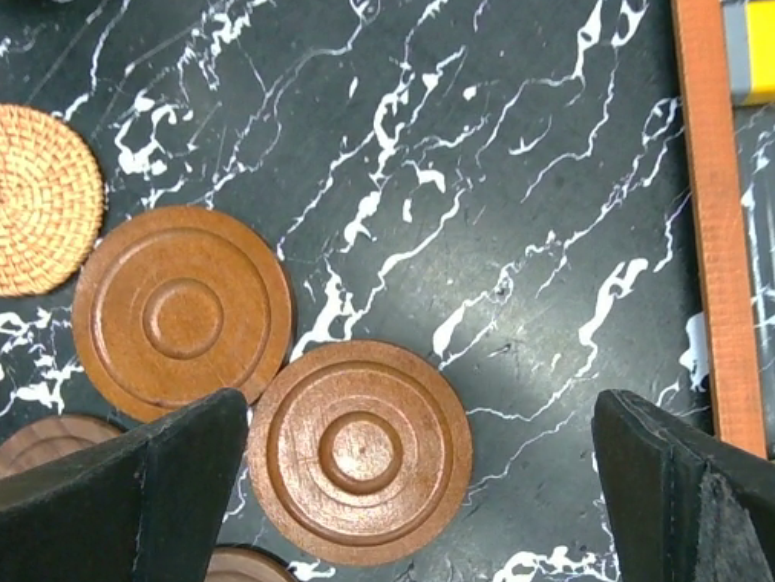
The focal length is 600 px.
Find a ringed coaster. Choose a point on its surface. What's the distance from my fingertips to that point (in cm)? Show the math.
Where the fingertips would meet: at (418, 399), depth ≈ 14.9 cm
Ringed coaster: at (183, 311), depth ≈ 29.8 cm
Ahead = object depth - fingertip depth = 29.8 - 14.9 = 14.9 cm
Right of the fingertips ≈ -12.5 cm
Down from the fingertips ≈ -2.7 cm
Straight-line distance = sqrt(ahead^2 + right^2 + down^2) = sqrt(14.9^2 + (-12.5)^2 + (-2.7)^2) = 19.6 cm
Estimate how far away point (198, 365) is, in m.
0.295
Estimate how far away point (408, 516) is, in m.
0.291
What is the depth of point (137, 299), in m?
0.296
